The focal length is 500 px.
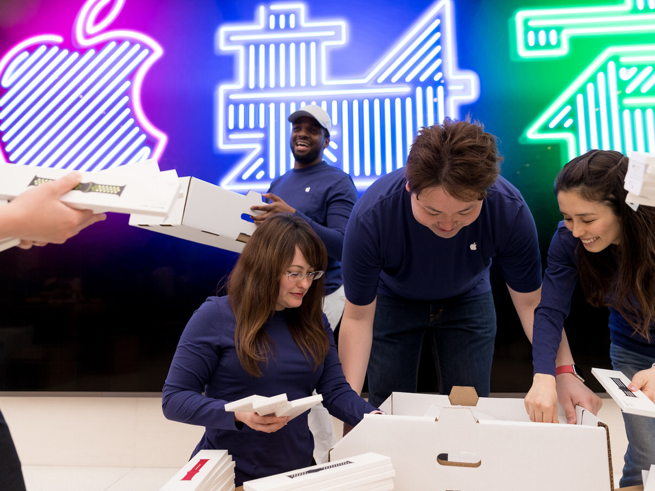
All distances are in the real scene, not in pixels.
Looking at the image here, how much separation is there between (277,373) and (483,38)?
2.04 m

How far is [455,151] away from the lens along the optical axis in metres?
1.10

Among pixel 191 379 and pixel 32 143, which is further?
pixel 32 143

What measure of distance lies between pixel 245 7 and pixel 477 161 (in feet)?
6.50

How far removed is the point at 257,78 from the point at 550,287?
184cm

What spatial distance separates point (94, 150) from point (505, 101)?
209 centimetres

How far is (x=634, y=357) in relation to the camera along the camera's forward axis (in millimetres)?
1386

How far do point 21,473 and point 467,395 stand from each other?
83 centimetres

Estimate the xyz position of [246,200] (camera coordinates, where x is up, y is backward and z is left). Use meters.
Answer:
(0.16, -1.74, 0.28)

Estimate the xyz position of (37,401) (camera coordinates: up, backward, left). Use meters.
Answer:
(-0.79, -2.51, 1.47)

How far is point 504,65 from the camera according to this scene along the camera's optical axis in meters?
2.45

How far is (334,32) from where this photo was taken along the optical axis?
2.55 meters

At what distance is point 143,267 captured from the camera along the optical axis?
2.50 metres

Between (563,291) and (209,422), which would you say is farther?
(563,291)

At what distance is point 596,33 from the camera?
7.94 ft

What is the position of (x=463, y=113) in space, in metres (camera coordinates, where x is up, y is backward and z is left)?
(0.65, -2.48, -0.67)

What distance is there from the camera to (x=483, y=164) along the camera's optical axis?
109 centimetres

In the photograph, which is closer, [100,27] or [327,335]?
[327,335]

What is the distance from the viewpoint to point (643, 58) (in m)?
2.37

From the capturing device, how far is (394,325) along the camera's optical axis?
1619mm

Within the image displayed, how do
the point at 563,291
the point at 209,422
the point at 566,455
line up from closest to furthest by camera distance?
the point at 566,455, the point at 209,422, the point at 563,291

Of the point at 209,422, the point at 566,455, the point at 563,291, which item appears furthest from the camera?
the point at 563,291

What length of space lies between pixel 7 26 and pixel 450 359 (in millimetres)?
2777
